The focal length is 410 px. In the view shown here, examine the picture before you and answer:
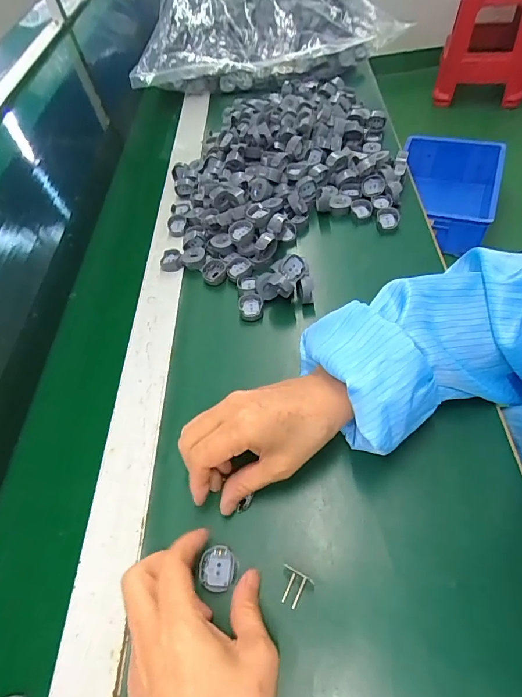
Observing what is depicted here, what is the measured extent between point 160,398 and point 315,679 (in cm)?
24.6

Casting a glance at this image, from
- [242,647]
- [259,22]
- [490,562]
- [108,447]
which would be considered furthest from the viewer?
[259,22]

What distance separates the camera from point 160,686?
214 millimetres

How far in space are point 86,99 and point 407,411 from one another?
1.498 meters

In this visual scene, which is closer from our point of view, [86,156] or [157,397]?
[157,397]

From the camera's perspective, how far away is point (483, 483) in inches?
12.83

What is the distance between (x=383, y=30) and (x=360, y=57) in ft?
0.172

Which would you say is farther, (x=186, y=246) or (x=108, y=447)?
(x=186, y=246)

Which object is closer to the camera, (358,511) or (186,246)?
(358,511)

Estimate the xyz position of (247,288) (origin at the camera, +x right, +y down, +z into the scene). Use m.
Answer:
(-0.015, -0.065, 0.443)

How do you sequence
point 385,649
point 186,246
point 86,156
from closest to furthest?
1. point 385,649
2. point 186,246
3. point 86,156

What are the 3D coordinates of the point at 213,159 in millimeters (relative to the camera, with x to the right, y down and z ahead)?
(-67, -267, 574)

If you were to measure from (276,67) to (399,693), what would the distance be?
829 mm

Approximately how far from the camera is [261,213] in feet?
1.548

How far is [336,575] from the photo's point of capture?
29.2 cm

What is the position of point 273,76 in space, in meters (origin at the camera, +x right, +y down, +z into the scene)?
(0.022, -0.477, 0.713)

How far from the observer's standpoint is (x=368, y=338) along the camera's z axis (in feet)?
0.960

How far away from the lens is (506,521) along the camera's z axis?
0.312 metres

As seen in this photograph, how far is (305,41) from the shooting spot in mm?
701

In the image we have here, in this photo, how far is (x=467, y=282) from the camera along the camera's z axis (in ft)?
1.122

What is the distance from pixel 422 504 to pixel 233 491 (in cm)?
14.9

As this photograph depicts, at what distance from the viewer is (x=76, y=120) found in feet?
4.613

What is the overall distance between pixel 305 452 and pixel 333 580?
9.2cm
